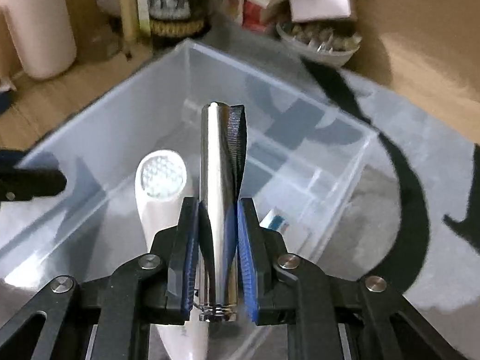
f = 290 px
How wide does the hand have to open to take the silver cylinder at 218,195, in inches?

From the image, the width of the silver cylinder at 218,195 is estimated at 0.6 in.

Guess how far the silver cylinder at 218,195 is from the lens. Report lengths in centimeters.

The estimated depth of the silver cylinder at 218,195 from the camera is 11.8 cm.

